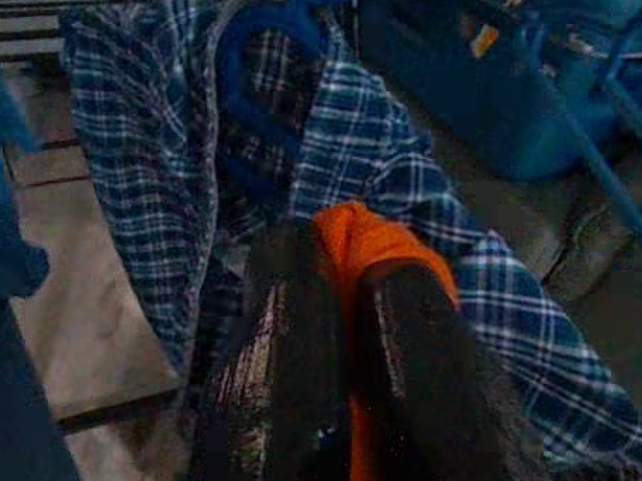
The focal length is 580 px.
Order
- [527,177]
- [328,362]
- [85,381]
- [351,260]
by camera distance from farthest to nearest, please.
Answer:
[85,381] > [527,177] > [351,260] > [328,362]

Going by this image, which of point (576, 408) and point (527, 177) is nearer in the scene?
point (576, 408)

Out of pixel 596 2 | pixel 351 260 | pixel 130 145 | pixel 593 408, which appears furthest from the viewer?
pixel 596 2

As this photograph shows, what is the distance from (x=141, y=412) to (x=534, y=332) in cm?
78.1

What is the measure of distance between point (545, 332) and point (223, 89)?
0.173 meters

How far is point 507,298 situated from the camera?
226 millimetres

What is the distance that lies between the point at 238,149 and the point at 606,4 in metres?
0.481

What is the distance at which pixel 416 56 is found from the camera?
0.824 m

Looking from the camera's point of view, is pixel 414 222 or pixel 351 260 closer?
pixel 351 260

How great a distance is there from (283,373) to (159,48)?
0.796ft

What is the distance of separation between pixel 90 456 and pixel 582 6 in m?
0.854

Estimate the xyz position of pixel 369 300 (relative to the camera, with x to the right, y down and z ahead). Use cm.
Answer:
(0.6, 0.8, 7.4)

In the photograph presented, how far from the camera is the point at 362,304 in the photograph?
76mm

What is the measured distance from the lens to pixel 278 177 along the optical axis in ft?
0.886

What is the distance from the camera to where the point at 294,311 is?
0.070 meters

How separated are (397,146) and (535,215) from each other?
1.768ft

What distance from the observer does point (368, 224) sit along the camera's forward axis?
0.094 m

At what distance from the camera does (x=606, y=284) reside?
70.8 centimetres

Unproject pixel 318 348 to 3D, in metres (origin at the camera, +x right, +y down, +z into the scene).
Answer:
(0.000, 0.012, 0.066)

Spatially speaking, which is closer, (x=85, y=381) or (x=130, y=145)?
(x=130, y=145)

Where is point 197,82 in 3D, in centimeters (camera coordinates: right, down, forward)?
(-5.8, -7.4, 26.6)

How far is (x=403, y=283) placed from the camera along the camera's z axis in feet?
0.240

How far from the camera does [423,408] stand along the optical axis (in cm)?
6.1
